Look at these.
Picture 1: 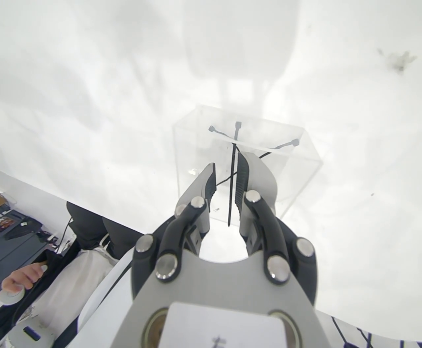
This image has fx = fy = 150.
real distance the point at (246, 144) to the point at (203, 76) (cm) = 6.4
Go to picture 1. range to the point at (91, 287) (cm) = 70.9
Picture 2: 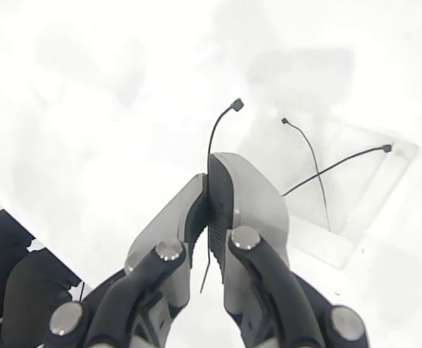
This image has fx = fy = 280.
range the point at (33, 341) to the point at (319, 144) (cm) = 84.4
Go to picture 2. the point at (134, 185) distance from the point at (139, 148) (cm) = 4.1
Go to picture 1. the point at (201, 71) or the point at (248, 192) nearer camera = point at (248, 192)
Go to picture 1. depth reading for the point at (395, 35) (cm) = 7.5
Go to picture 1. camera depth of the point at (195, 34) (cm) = 9.6
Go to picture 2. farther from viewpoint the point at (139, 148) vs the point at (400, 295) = point at (139, 148)
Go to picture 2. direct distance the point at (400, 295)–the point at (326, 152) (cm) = 12.4
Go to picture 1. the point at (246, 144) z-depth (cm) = 13.3
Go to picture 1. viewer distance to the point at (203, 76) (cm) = 11.0
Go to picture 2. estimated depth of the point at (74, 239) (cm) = 35.7
